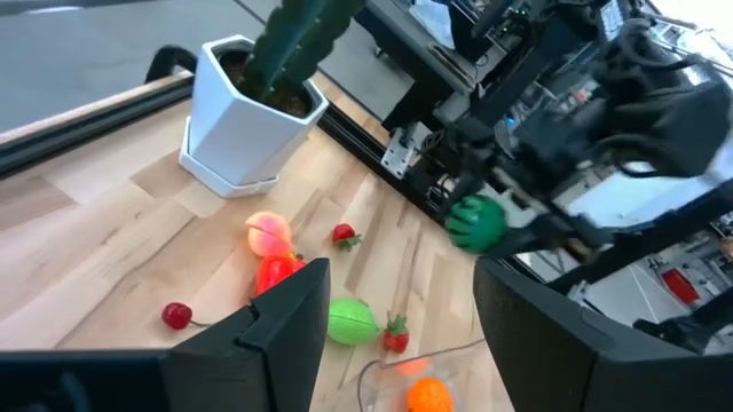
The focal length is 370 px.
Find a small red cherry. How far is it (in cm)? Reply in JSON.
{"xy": [176, 315], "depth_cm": 31.4}
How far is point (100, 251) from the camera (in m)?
0.326
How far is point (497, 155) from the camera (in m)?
0.379
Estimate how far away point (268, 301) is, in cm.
7.7
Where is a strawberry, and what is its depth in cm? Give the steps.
Location: (395, 333)
Endpoints: (393, 350), (401, 314)
Span in pixels = √((401 − 393)² + (350 − 314)²) = 37 px
Real span ≈ 4.4 cm
Depth = focal length × real span / span in pixels = 370 × 4.4 / 37 = 44.0 cm
